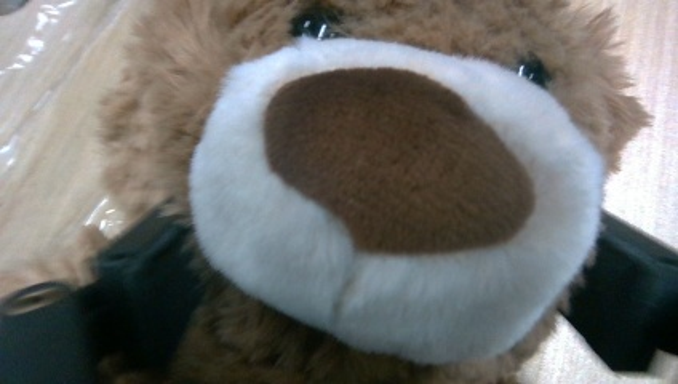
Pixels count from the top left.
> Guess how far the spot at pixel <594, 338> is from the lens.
7.0 cm
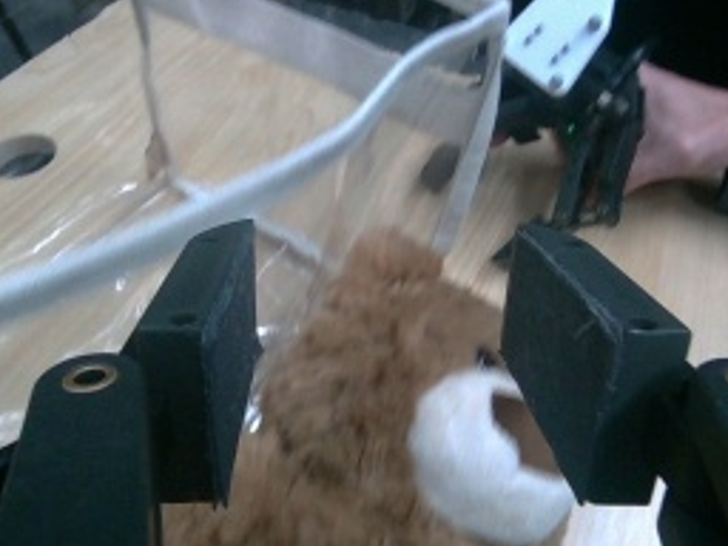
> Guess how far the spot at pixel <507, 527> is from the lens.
19.6 cm
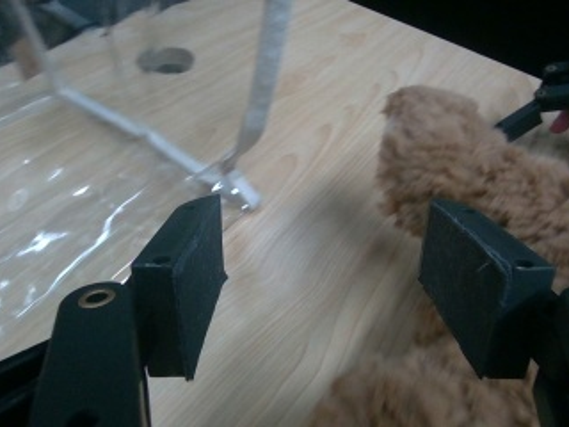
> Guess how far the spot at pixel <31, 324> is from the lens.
19.4 cm
